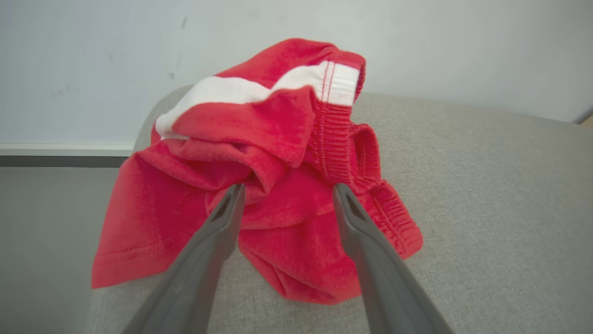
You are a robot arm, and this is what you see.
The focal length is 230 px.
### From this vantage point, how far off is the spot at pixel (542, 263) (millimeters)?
150 millimeters

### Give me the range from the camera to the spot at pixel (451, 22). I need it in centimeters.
36.5 centimeters

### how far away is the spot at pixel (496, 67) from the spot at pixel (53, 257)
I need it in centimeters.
93.6 centimeters

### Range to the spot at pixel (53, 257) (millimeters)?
385 millimeters

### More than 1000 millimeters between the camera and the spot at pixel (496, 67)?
No

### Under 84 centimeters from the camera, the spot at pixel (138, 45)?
Yes

